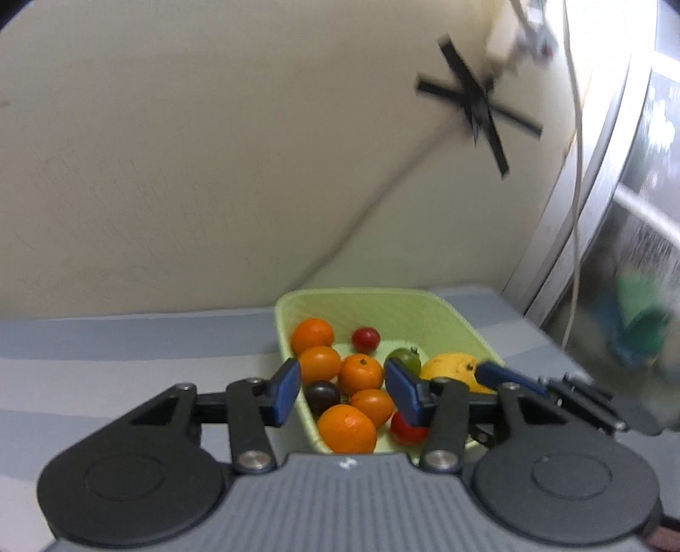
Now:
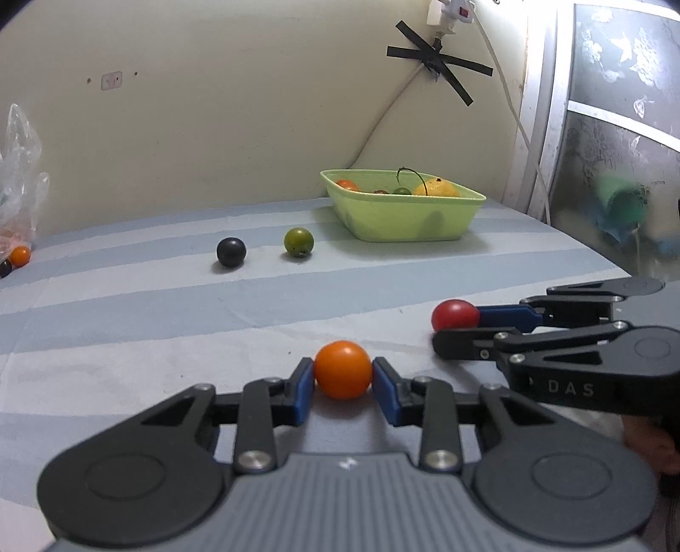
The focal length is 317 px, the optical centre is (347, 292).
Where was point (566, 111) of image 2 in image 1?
[611, 198]
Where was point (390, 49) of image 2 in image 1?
[422, 78]
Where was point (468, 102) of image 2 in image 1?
[503, 170]
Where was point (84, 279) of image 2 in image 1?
out of view
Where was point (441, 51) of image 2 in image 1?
[490, 93]
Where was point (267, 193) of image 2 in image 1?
[196, 297]
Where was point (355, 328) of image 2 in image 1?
out of view
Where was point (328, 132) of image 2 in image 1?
[296, 210]
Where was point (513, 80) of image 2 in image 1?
[559, 144]
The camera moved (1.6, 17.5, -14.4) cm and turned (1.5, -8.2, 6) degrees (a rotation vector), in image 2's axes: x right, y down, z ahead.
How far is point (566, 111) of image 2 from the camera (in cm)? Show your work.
Same point in image 1: (611, 198)
Lens distortion: too large to triangulate
Depth ≈ 45.0 cm
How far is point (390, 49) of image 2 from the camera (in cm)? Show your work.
Same point in image 1: (422, 78)
Lens distortion: too large to triangulate
Depth ≈ 38.0 cm
